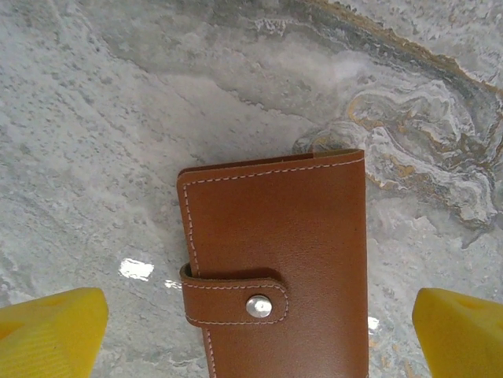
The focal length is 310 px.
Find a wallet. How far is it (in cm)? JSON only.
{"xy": [275, 237], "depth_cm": 11.7}
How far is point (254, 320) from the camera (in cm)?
11.9
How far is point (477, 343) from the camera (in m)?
0.068
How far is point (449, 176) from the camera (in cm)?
14.2
